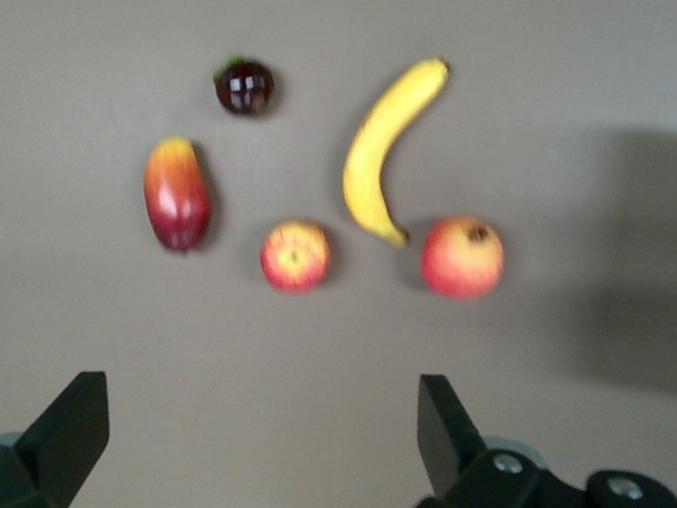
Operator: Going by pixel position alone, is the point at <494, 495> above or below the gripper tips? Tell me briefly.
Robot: In the 2D image, the point at <494, 495> is below the gripper tips.
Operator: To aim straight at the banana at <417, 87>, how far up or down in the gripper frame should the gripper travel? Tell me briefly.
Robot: 14.3 centimeters up in the wrist view.
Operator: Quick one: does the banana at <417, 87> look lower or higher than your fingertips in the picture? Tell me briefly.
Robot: The banana at <417, 87> is higher in the picture.
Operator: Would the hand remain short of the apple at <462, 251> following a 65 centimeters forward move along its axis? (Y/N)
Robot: N
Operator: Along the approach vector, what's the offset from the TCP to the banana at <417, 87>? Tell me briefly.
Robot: 36.7 centimeters ahead.
